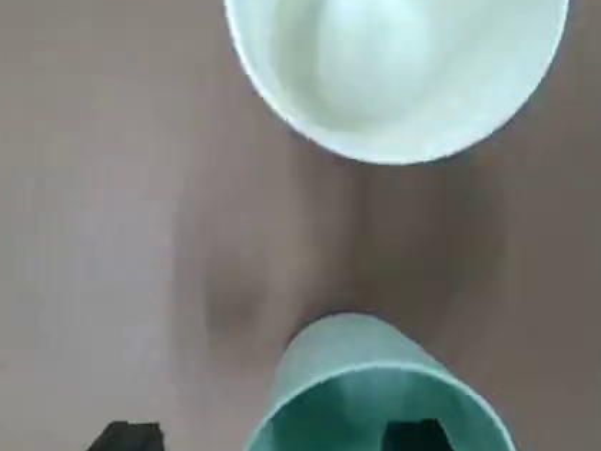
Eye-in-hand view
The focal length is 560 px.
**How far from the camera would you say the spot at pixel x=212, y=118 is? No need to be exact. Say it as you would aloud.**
twenty-one centimetres

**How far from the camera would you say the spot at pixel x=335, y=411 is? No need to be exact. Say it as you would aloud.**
twenty-two centimetres

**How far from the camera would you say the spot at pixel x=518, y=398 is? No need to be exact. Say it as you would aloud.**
twenty-two centimetres

